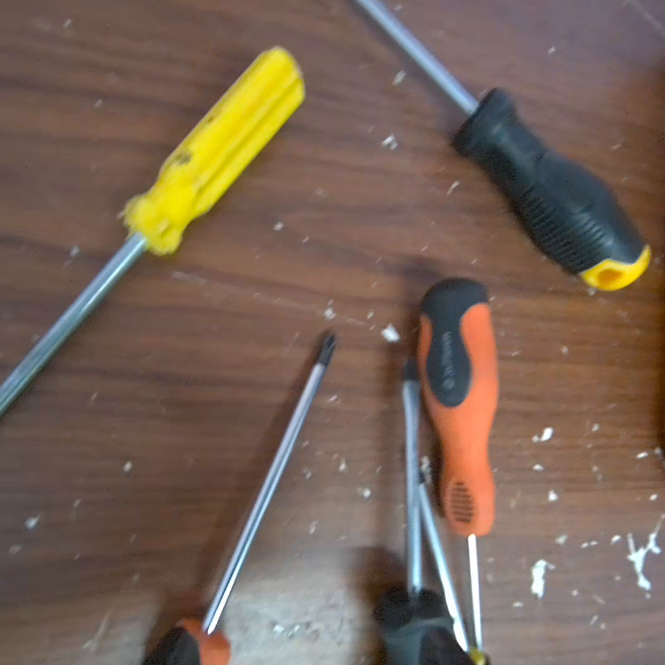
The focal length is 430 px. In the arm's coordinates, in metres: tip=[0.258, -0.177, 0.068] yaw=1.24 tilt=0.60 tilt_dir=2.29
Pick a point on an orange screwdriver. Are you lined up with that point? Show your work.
Orange screwdriver: at (457, 349)
Going straight down, the gripper lands at: (255, 558)
Offset right in the image ≈ 0.063 m
Offset up in the image ≈ 0.065 m
Image right, in the arm's axes = (cos(yaw), sin(yaw)) = (cos(1.24), sin(1.24)) = (0.325, 0.946)
Image up, in the arm's axes = (-sin(yaw), cos(yaw)) = (-0.946, 0.325)
Move = offset right × image right + offset up × image up = 0.063 × (0.325, 0.946) + 0.065 × (-0.946, 0.325) = (-0.041, 0.081) m
Goal = tip + move = (0.258, -0.177) + (-0.041, 0.081) = (0.217, -0.096) m
Distance to move = √((-0.041)² + 0.081²) = 0.091 m
Lined up (within 0.02 m)? 0.091 ≥ 0.02, so no
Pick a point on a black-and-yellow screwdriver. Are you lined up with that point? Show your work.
Black-and-yellow screwdriver: at (575, 220)
Going straight down, the gripper lands at: (255, 558)
Offset right in the image ≈ 0.116 m
Offset up in the image ≈ 0.113 m
Image right, in the arm's axes = (cos(yaw), sin(yaw)) = (cos(1.24), sin(1.24)) = (0.325, 0.946)
Image up, in the arm's axes = (-sin(yaw), cos(yaw)) = (-0.946, 0.325)
Move = offset right × image right + offset up × image up = 0.116 × (0.325, 0.946) + 0.113 × (-0.946, 0.325) = (-0.069, 0.146) m
Goal = tip + move = (0.258, -0.177) + (-0.069, 0.146) = (0.189, -0.031) m
Distance to move = √((-0.069)² + 0.146²) = 0.161 m
Lined up (within 0.02 m)? 0.161 ≥ 0.02, so no
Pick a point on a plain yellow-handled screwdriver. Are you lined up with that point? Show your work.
Plain yellow-handled screwdriver: at (262, 98)
Going straight down, the gripper lands at: (255, 558)
Offset right in the image ≈ -0.002 m
Offset up in the image ≈ 0.136 m
Image right, in the arm's axes = (cos(yaw), sin(yaw)) = (cos(1.24), sin(1.24)) = (0.325, 0.946)
Image up, in the arm's axes = (-sin(yaw), cos(yaw)) = (-0.946, 0.325)
Move = offset right × image right + offset up × image up = -0.002 × (0.325, 0.946) + 0.136 × (-0.946, 0.325) = (-0.129, 0.042) m
Goal = tip + move = (0.258, -0.177) + (-0.129, 0.042) = (0.129, -0.135) m
Distance to move = √((-0.129)² + 0.042²) = 0.136 m
Lined up (within 0.02 m)? 0.136 ≥ 0.02, so no
